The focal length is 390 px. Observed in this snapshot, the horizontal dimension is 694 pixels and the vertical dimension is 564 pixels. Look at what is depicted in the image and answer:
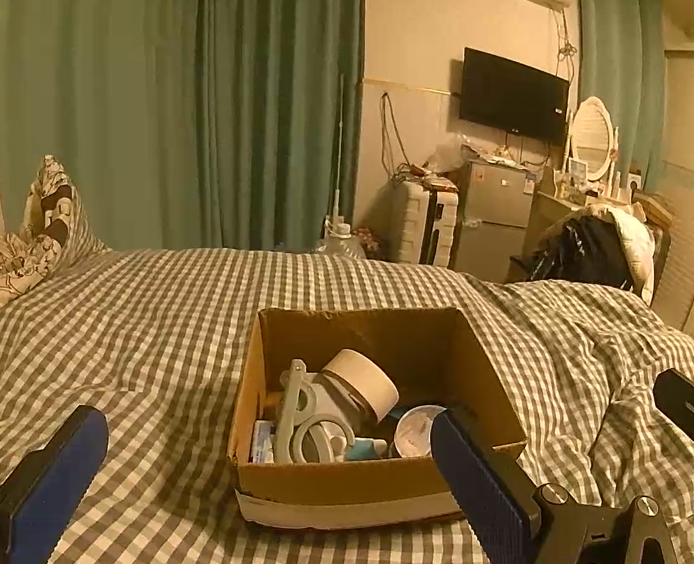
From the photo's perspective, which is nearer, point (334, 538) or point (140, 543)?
point (140, 543)

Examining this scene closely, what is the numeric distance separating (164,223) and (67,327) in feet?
4.606

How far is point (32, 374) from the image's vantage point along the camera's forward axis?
31.0 centimetres

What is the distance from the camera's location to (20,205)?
0.680 metres

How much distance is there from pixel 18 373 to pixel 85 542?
244mm

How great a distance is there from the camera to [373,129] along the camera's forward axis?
84.45 inches

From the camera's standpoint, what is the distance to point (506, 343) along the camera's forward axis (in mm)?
540

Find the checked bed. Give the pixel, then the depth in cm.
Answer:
[155, 346], 45.2 cm

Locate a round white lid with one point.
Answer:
[414, 429]

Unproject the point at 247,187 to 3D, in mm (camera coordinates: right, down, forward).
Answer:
(-584, -573, 2259)

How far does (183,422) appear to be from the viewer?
36.2 cm

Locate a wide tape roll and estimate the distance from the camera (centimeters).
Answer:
(362, 382), 35.1 centimeters

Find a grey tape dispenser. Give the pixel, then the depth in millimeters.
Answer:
(306,424), 312 millimeters

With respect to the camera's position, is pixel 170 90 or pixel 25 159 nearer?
pixel 25 159

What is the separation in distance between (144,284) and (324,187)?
1825 mm

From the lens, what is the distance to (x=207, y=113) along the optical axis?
200.7 centimetres

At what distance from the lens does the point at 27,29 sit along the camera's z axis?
56.7 centimetres

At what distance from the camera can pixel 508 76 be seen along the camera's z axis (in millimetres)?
1948

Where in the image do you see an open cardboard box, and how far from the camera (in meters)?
[347,489], 0.242 meters

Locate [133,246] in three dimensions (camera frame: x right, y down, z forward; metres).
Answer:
(-0.835, -0.147, 1.380)

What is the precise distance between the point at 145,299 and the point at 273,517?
1.371 ft

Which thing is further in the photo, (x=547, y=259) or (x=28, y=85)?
(x=547, y=259)
